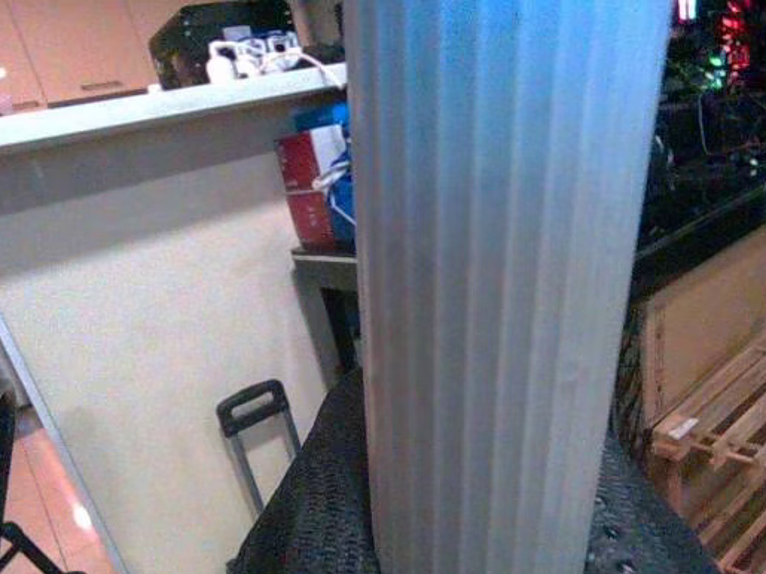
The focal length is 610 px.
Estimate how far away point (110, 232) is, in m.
1.056
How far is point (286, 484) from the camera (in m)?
0.070
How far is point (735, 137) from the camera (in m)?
1.022
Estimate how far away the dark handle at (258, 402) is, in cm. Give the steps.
Actual span ≈ 14.2 cm
Edge pixels: (219, 420), (284, 391)
Apparent span = √((284 − 219)² + (420 − 391)²) = 71 px
Depth = focal length × actual span / apparent span = 610 × 14.2 / 71 = 122.0 cm
